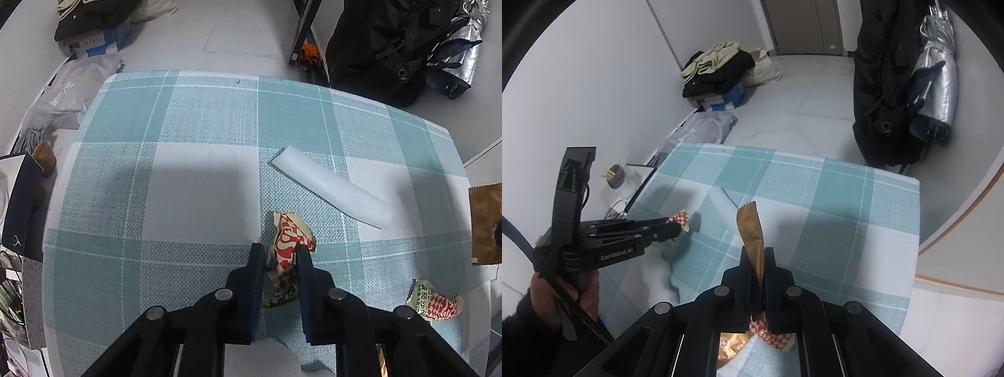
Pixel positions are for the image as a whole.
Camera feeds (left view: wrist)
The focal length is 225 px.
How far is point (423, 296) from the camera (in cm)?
13.8
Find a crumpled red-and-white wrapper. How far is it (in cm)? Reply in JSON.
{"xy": [289, 235], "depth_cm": 11.6}
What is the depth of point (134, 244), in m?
0.11
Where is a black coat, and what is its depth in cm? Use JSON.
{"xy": [398, 21], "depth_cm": 23.2}
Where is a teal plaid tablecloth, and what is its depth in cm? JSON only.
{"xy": [169, 138], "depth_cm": 14.3}
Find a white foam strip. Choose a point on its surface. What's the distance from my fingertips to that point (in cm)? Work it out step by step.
Where the fingertips would meet: pixel (277, 255), depth ≈ 13.1 cm
White foam strip: pixel (329, 188), depth ≈ 15.4 cm
Ahead = object depth - fingertip depth = 15.4 - 13.1 = 2.3 cm
Right of the fingertips ≈ 3.7 cm
Down from the fingertips ≈ -4.1 cm
Distance = √(ahead² + right² + down²) = √(2.3² + 3.7² + (-4.1)²) = 6.0 cm
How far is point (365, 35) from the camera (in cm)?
29.1
